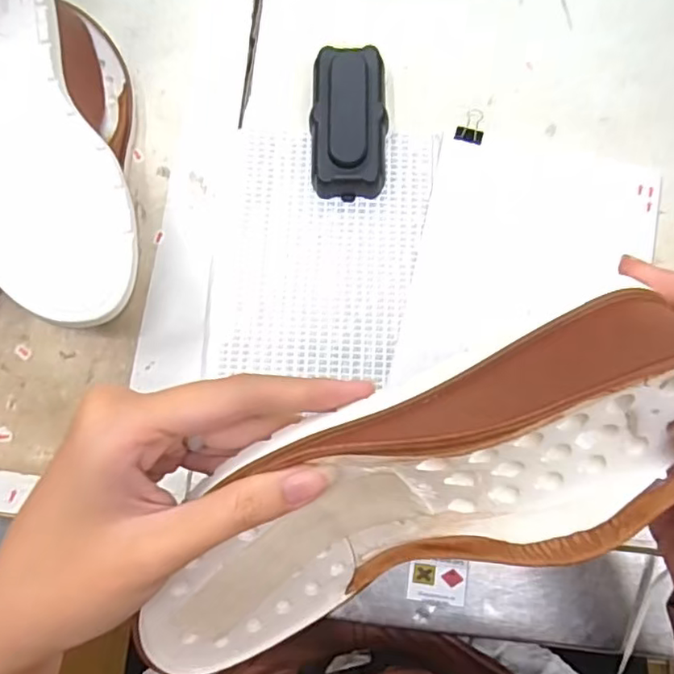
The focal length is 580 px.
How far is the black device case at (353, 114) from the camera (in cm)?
40.1
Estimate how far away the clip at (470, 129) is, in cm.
40.8
